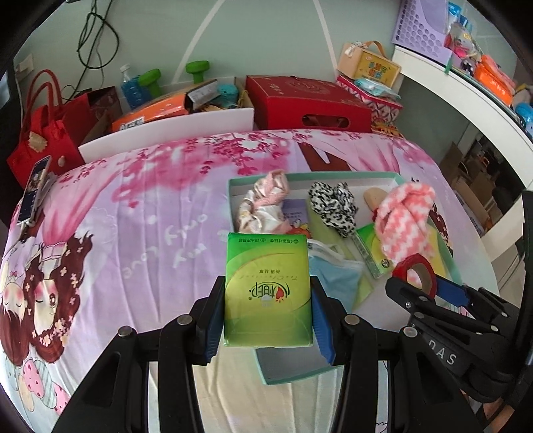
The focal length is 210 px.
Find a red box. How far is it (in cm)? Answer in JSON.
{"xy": [285, 103], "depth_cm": 41.6}
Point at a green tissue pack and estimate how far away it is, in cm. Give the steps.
Position in the image: (267, 301)
Edges: (225, 290), (310, 290)
Apparent span = 310 - 225 = 85 px
Real span ≈ 4.3 cm
Depth = focal length · real span / apparent span = 210 · 4.3 / 85 = 10.6 cm
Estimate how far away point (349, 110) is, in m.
0.462
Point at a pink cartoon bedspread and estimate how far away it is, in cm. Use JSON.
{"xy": [126, 242], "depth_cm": 21.6}
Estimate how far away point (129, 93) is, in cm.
40.9
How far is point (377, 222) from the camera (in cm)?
20.6
